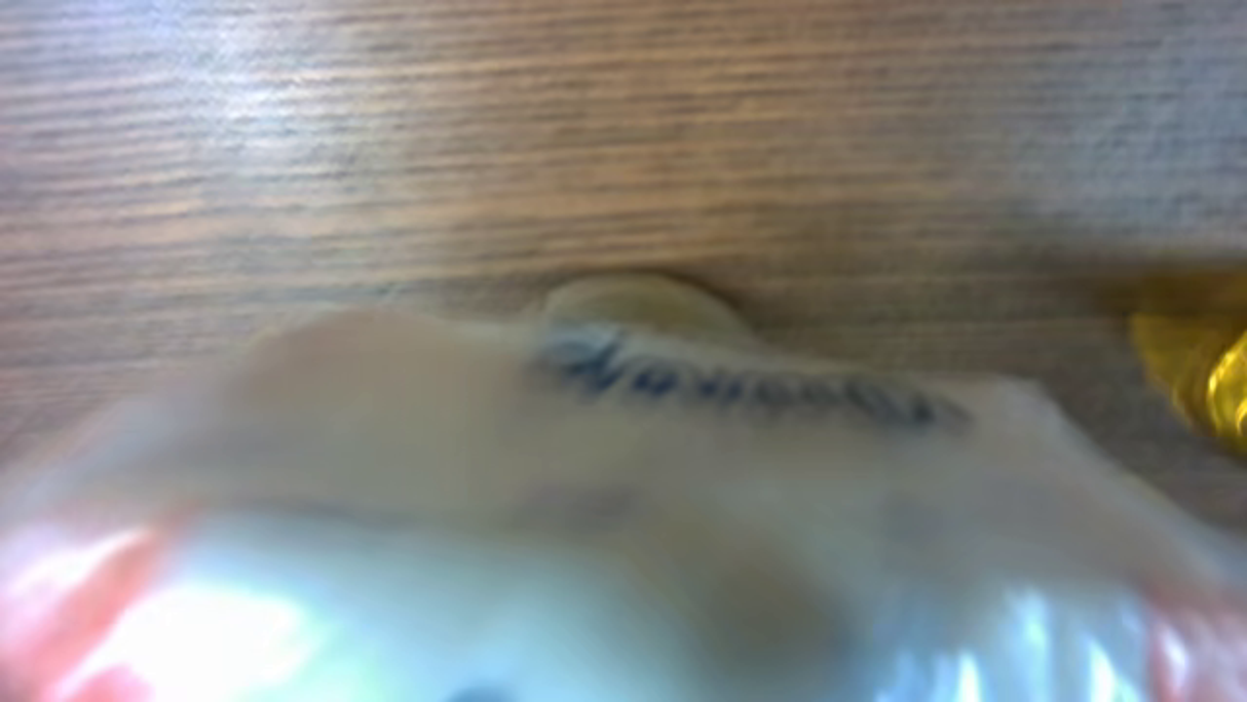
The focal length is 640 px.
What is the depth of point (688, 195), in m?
0.13
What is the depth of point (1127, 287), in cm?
13.3
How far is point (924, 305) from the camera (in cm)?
13.4
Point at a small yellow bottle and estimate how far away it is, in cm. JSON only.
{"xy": [1189, 324], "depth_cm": 13.5}
